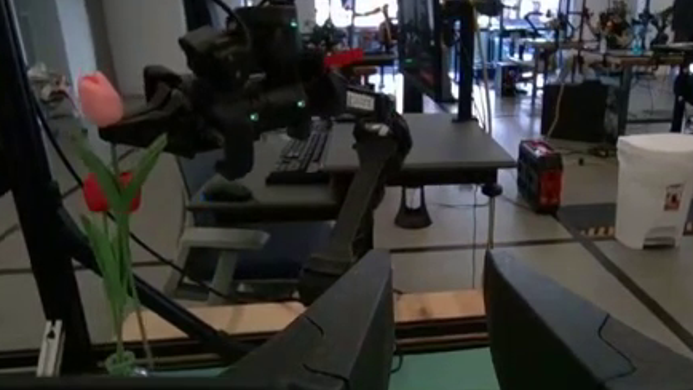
distance from fingertips to the pink flower near column 98, row 96	42.4 centimetres.
end effector to the green leaf near column 155, row 149 axial	34.5 centimetres.
the green leaf near column 155, row 149 lateral displacement	22.1 centimetres left.
